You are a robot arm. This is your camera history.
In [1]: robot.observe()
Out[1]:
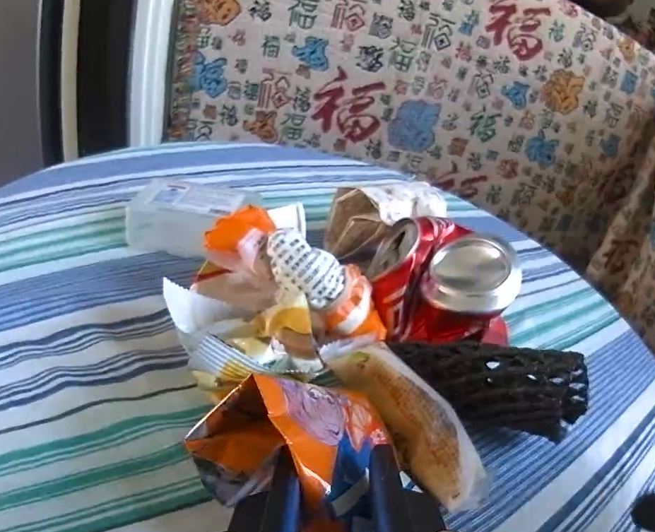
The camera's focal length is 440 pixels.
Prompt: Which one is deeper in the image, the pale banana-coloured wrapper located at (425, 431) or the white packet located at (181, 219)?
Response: white packet

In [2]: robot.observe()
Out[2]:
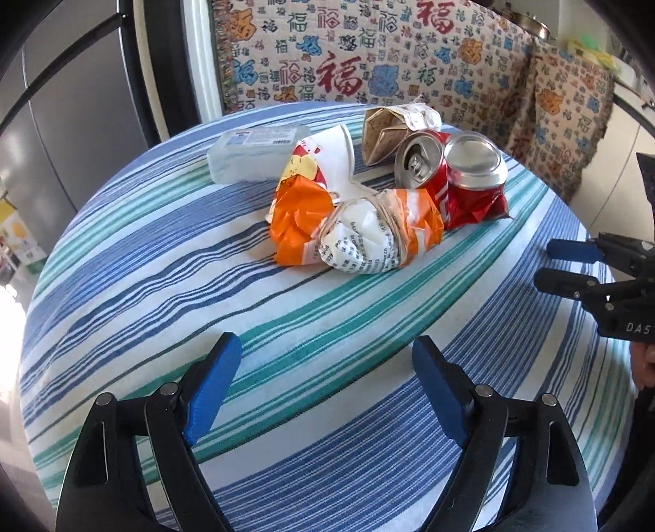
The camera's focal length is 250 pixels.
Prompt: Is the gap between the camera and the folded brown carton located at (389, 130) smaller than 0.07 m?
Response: No.

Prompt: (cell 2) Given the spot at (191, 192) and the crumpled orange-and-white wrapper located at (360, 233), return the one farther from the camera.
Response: spot at (191, 192)

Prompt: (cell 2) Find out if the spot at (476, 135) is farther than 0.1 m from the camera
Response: Yes.

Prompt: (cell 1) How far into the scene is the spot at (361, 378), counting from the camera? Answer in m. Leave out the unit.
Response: 0.169

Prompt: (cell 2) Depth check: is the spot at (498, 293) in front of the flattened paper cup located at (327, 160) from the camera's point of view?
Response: Yes.

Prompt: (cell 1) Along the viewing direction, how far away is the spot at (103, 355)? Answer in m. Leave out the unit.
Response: 0.191

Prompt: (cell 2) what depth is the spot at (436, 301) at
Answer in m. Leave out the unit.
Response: 0.130

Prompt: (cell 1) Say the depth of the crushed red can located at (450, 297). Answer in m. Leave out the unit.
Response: 0.222

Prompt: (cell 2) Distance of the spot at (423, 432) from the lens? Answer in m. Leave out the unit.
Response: 0.089

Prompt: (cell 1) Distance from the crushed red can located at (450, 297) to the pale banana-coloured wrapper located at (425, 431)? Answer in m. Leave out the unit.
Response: 0.090

